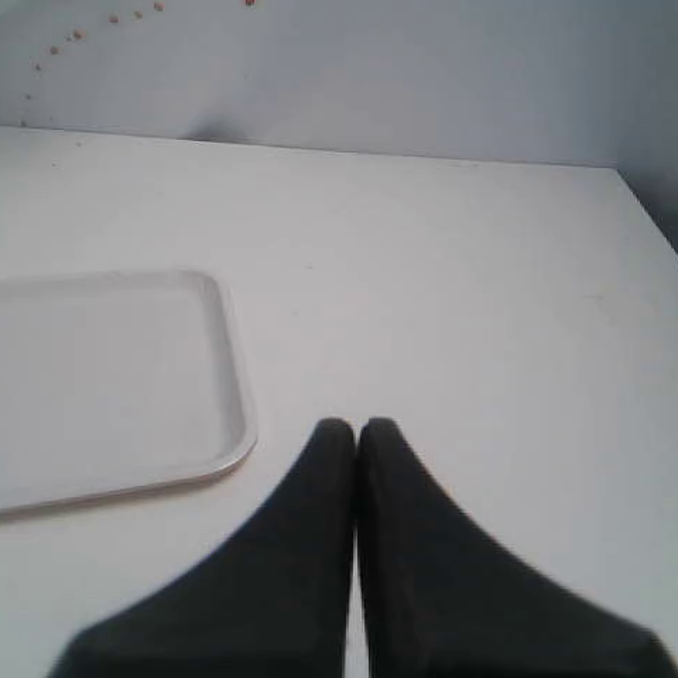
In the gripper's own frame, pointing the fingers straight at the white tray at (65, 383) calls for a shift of 15 cm left and 10 cm down.
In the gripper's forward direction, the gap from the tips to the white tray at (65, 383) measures 25 cm.
